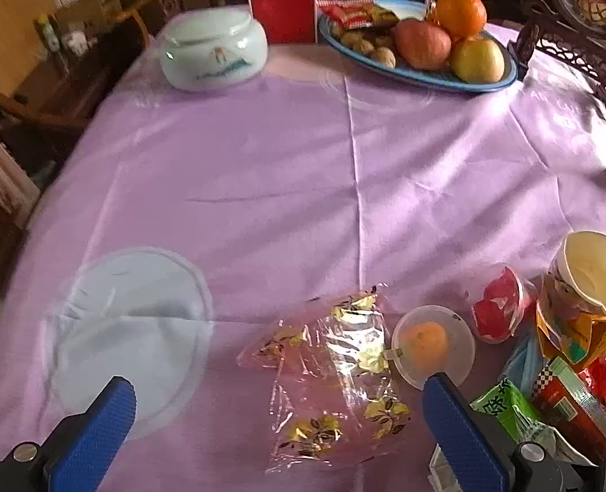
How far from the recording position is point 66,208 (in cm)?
30.0

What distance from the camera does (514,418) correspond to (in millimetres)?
135

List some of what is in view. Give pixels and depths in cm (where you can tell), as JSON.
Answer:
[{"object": "purple tablecloth", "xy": [336, 172], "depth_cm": 31.6}, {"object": "crinkled clear wrapper", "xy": [331, 388]}]

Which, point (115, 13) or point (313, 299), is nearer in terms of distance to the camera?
point (313, 299)

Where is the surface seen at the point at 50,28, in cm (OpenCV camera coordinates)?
(-145.3, -136.5, 138.2)

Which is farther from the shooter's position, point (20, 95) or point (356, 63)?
point (20, 95)

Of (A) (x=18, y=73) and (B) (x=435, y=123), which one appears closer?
(B) (x=435, y=123)

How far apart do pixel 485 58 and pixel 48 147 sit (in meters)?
1.688

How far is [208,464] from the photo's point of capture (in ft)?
0.610

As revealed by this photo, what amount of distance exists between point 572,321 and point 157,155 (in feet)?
1.304

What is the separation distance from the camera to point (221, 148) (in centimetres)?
33.9

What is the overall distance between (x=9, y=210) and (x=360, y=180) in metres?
1.783

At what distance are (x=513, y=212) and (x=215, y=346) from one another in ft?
0.943

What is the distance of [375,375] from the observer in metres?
0.190

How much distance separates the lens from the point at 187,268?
10.41 inches

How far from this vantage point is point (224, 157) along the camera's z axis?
0.331 meters

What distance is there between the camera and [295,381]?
0.186 metres

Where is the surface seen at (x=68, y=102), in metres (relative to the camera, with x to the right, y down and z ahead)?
(-1.107, -0.731, 1.310)
